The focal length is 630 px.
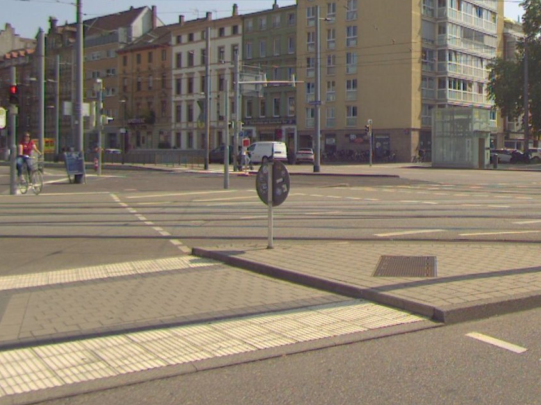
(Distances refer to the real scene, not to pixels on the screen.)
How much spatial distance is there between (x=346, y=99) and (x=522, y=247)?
193 feet

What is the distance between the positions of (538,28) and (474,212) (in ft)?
179

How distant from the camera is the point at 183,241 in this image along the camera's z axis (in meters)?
9.51

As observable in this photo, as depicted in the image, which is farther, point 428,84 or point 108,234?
point 428,84

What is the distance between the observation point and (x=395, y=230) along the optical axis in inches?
393

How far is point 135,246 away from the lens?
361 inches

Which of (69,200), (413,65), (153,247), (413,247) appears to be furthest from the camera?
(413,65)

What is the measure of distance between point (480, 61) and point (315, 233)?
6304 centimetres

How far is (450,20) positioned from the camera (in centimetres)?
6198

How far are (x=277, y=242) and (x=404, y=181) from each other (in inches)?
623

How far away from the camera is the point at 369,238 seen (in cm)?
842

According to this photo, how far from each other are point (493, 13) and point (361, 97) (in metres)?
22.2

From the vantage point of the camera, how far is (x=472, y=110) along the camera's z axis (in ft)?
140

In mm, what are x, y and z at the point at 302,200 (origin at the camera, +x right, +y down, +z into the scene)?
(804, -41, 15465)

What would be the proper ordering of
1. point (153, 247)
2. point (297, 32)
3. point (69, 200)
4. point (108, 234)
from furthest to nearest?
point (297, 32)
point (69, 200)
point (108, 234)
point (153, 247)

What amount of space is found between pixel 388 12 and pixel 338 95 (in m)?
10.00

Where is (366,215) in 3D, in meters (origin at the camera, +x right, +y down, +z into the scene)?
(1.86, 0.26, 12.08)

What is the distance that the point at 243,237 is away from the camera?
977cm

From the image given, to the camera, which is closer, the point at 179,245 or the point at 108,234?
the point at 179,245

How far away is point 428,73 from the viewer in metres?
62.8

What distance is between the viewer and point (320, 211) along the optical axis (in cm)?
1304

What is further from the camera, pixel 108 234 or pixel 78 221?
pixel 78 221

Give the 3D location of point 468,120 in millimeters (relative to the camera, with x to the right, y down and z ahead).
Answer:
(13885, -5511, 42856)
